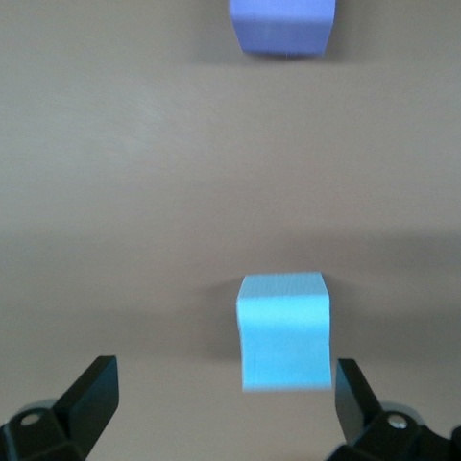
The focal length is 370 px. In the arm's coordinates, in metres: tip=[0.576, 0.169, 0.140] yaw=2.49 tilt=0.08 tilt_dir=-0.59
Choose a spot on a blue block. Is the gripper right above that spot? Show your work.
Blue block: at (283, 307)
Where the gripper would land: (244, 319)
Error right in the image ≈ 0.024 m
Error up in the image ≈ 0.007 m
Image right, in the arm's axes = (cos(yaw), sin(yaw)) = (cos(2.49), sin(2.49)) = (-0.795, 0.606)
Image up, in the arm's axes = (-sin(yaw), cos(yaw)) = (-0.606, -0.795)
Move = error right × image right + error up × image up = 0.024 × (-0.795, 0.606) + 0.007 × (-0.606, -0.795) = (-0.023, 0.009) m
Target = tip + move = (0.576, 0.169) + (-0.023, 0.009) = (0.553, 0.178) m
Distance to move = √((-0.023)² + 0.009²) = 0.025 m
Lined up (within 0.02 m)? 0.025 ≥ 0.02, so no
